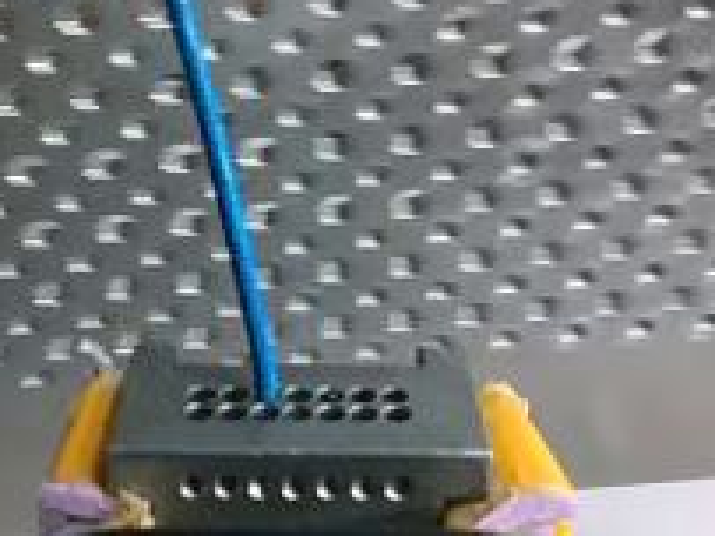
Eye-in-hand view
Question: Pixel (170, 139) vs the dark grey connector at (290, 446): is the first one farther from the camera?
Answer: yes

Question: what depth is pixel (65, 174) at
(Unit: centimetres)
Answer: 26.7

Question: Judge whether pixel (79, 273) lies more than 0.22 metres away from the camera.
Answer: yes

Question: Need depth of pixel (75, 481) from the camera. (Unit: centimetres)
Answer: 10.7

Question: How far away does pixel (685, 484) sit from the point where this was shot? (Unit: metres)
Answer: 0.367

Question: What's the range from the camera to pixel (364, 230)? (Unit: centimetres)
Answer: 28.7

